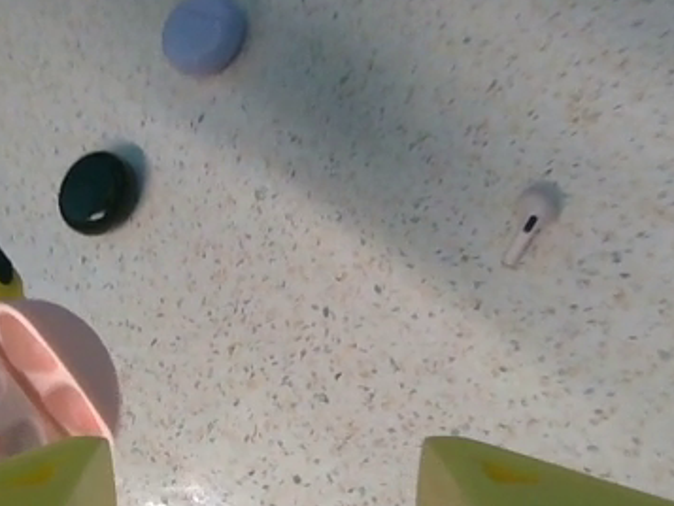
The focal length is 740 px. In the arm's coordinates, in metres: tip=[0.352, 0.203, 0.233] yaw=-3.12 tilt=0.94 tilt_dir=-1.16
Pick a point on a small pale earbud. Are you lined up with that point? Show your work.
Small pale earbud: at (539, 208)
Where the gripper would land if lowered straight down: (540, 487)
Error right in the picture ≈ 0.015 m
Error up in the picture ≈ 0.106 m
Picture right, in the arm's axes = (cos(yaw), sin(yaw)) = (cos(-3.12), sin(-3.12)) = (-1.000, -0.022)
Picture up, in the arm's axes = (-sin(yaw), cos(yaw)) = (0.022, -1.000)
Move = error right × picture right + error up × picture up = 0.015 × (-1.000, -0.022) + 0.106 × (0.022, -1.000) = (-0.013, -0.106) m
Target = tip + move = (0.352, 0.203) + (-0.013, -0.106) = (0.339, 0.097) m
Distance to move = √((-0.013)² + (-0.106)²) = 0.107 m
Lined up (within 0.02 m)? 0.107 ≥ 0.02, so no
